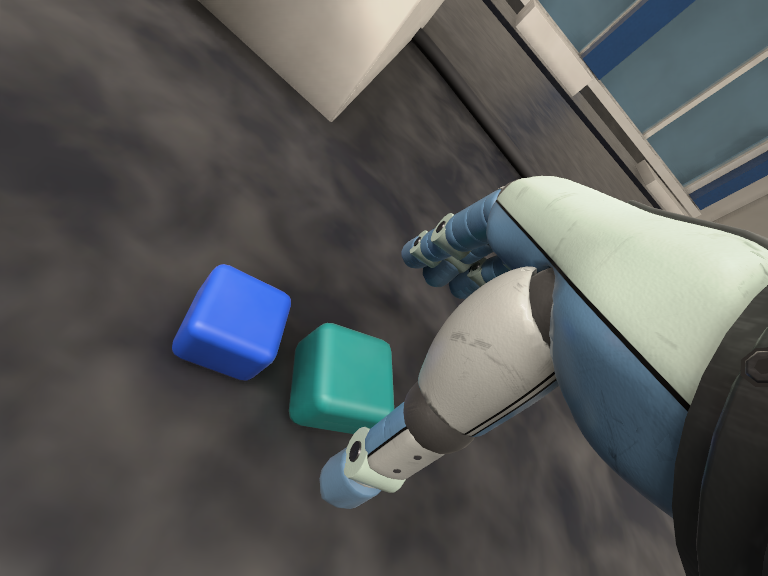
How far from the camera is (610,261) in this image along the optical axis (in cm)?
6.2

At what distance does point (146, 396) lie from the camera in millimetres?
139

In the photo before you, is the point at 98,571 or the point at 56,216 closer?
the point at 98,571

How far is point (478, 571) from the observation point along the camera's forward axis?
19.2 cm

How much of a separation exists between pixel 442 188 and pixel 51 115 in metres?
0.287

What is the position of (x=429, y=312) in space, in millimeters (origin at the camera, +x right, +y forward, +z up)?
(31, 267, -17)

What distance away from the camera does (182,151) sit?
200mm

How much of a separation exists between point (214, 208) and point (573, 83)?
2.537 m

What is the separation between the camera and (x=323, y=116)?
0.986 feet

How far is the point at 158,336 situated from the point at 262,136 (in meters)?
0.147

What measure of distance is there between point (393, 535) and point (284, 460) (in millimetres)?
61

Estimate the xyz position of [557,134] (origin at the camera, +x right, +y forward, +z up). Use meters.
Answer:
(0.397, 0.897, 0.351)

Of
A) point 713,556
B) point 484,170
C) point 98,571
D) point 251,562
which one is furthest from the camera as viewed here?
point 484,170

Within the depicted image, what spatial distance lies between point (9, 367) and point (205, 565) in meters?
0.087

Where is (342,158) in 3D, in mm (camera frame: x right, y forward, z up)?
(-31, 289, 96)

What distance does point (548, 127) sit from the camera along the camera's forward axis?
868mm

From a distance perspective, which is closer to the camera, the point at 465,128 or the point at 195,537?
the point at 195,537

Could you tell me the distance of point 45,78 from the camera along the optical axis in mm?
171

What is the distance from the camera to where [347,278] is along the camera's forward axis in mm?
232

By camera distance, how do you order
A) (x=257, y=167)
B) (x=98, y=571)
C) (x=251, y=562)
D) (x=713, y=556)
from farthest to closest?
(x=257, y=167) → (x=251, y=562) → (x=98, y=571) → (x=713, y=556)

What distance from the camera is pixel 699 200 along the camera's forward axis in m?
3.168

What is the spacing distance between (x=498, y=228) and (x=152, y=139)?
7.04 inches

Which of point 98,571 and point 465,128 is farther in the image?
point 465,128
